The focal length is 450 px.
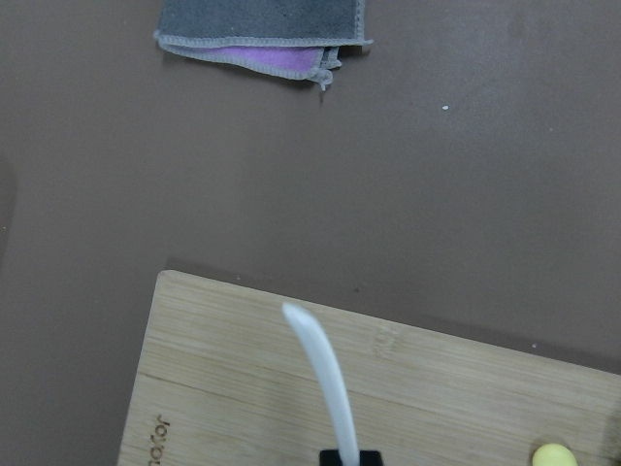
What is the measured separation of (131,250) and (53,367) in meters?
0.10

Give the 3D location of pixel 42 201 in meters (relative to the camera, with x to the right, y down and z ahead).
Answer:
(-0.185, -0.021, 0.308)

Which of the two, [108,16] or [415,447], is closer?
[415,447]

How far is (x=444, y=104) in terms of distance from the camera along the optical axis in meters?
0.27

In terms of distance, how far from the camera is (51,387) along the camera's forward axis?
0.986 feet

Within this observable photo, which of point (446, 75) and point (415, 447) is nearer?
point (415, 447)

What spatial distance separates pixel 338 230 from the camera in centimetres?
28.0

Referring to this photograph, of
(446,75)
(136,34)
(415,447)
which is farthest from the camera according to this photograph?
(136,34)

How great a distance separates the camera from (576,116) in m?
0.26

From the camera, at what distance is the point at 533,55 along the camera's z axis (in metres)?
0.27

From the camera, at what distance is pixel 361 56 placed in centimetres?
28.2

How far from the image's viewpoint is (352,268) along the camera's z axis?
277mm

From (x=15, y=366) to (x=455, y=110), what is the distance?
1.105ft

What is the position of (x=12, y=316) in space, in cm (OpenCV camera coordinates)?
(-20.6, 5.9, 30.7)

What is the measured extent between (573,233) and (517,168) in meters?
0.05

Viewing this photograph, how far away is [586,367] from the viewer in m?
0.25

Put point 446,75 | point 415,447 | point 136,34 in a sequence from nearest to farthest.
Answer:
1. point 415,447
2. point 446,75
3. point 136,34

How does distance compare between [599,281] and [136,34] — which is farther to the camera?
[136,34]

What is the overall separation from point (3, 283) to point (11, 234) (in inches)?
1.37

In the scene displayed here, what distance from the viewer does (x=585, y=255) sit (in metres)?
0.26

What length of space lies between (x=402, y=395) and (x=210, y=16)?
0.853 ft

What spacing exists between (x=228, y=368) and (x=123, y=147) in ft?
0.53

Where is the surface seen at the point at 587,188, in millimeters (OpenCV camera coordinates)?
(162, -25, 261)
